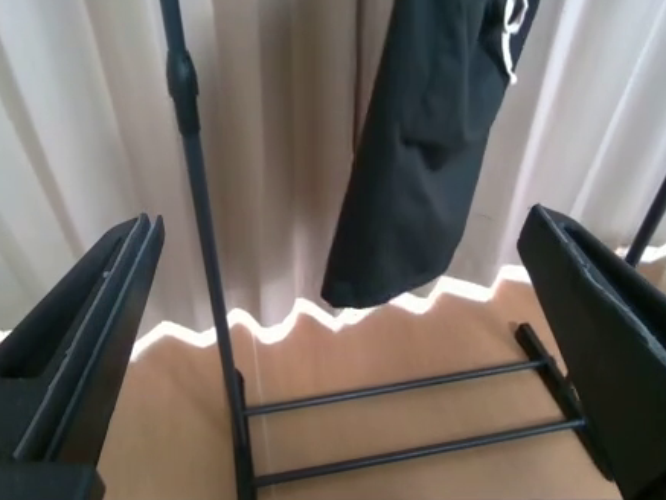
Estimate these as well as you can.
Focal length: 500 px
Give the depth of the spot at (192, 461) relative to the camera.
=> 1074 millimetres
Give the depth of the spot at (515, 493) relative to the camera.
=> 1033 millimetres
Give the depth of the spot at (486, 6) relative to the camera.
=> 594 millimetres
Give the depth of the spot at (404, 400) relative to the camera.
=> 1204 millimetres
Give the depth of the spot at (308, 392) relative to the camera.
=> 1217 millimetres
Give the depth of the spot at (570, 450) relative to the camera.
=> 1117 millimetres
